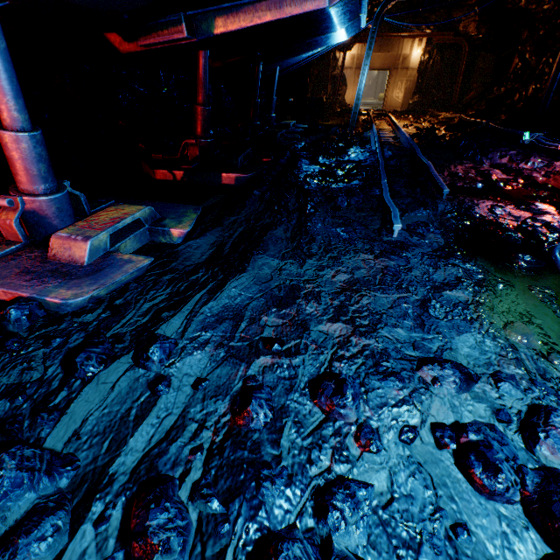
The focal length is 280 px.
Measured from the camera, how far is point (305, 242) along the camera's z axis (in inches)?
108

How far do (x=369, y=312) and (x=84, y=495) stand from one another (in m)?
1.71

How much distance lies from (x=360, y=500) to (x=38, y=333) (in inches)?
73.4

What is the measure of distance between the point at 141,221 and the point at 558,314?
3462mm

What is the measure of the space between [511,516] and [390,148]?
7.26m

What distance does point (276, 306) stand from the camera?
6.42 ft

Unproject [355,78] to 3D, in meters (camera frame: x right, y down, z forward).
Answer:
(5.06, -13.48, 18.72)

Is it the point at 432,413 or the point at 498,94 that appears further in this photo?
the point at 498,94

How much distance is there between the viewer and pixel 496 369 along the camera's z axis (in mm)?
1596

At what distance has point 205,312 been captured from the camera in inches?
72.7

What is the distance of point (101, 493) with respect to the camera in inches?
41.3

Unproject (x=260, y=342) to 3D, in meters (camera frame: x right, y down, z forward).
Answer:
(-0.12, 0.38, 1.68)

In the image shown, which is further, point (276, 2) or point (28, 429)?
point (276, 2)

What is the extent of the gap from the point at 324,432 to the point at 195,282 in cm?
137

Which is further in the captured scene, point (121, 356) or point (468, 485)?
point (121, 356)

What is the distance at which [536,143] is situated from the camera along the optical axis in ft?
19.2

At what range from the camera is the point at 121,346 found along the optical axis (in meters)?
1.58

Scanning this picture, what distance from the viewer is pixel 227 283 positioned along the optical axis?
82.3 inches

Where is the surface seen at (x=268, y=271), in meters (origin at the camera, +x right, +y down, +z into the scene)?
(-0.10, -0.07, 2.32)

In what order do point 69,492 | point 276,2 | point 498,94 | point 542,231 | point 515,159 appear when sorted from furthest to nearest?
point 498,94, point 515,159, point 542,231, point 276,2, point 69,492

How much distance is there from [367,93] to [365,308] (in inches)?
2141

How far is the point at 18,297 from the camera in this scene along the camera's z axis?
168cm

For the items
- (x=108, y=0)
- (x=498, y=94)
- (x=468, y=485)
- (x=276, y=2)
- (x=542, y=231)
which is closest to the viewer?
(x=468, y=485)
